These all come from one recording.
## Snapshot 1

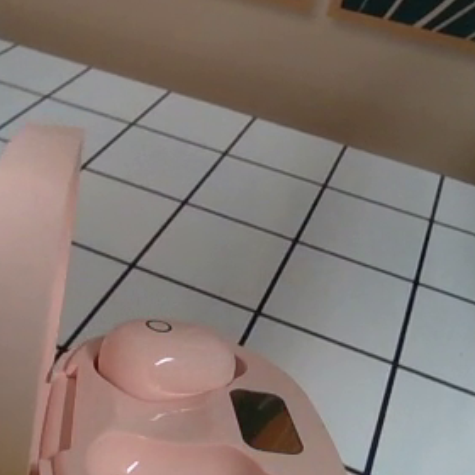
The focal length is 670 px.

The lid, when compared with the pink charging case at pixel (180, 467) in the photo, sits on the left.
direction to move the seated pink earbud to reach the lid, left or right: left
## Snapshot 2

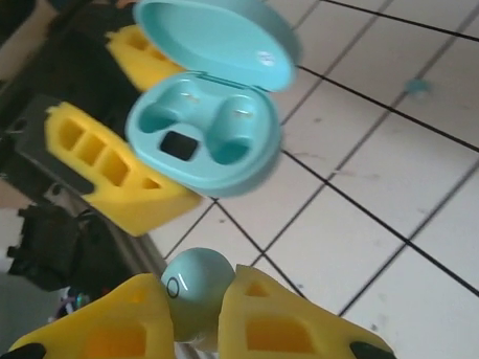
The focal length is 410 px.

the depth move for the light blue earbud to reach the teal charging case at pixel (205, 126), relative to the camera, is farther
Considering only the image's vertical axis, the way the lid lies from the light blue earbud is up.
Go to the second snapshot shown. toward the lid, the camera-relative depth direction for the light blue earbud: farther
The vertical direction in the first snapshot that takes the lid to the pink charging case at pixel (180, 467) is down.
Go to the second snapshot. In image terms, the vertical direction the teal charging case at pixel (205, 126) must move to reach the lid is up.
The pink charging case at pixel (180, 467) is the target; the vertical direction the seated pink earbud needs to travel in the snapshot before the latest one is down.
